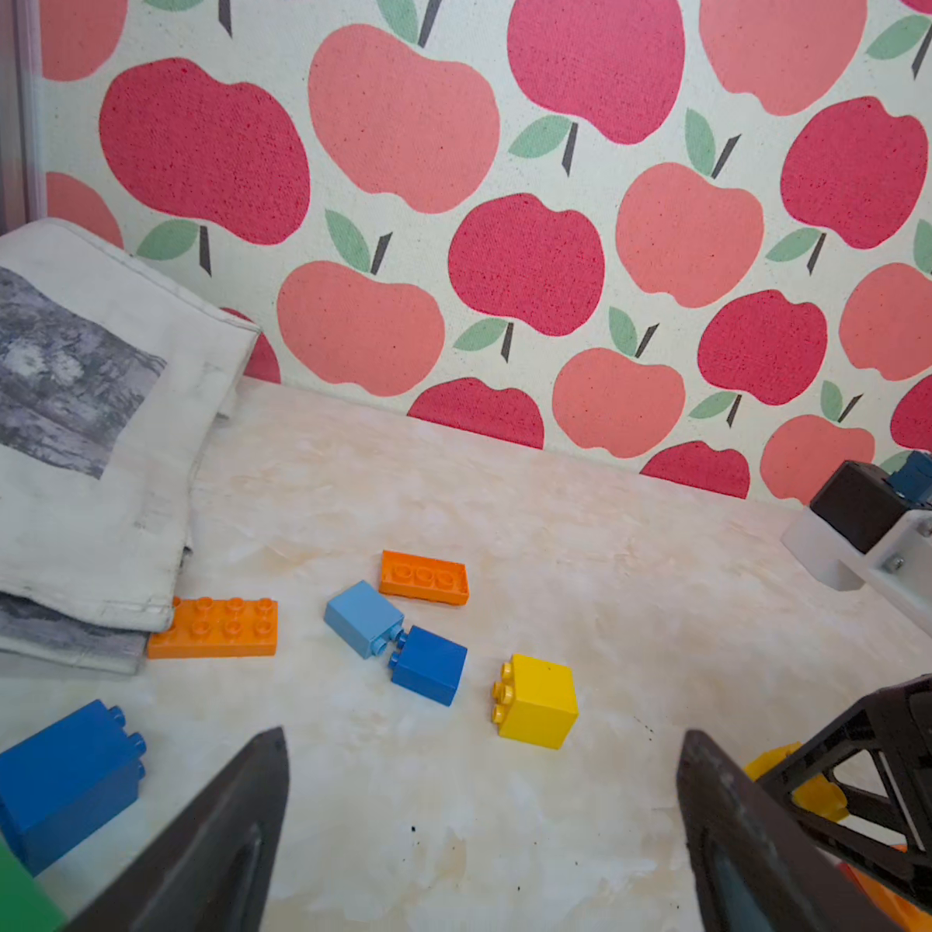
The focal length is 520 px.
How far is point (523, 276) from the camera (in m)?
0.60
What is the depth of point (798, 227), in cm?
62.4
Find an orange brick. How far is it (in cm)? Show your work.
Location: (215, 629)
Edge pixels: (211, 598), (213, 656)
Apparent size = sqrt((213 - 211)**2 + (656 - 598)**2) = 58 px
True size ~ 3.2 cm
Depth = focal length * true size / apparent size = 520 * 3.2 / 58 = 28.7 cm
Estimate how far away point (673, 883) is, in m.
0.27
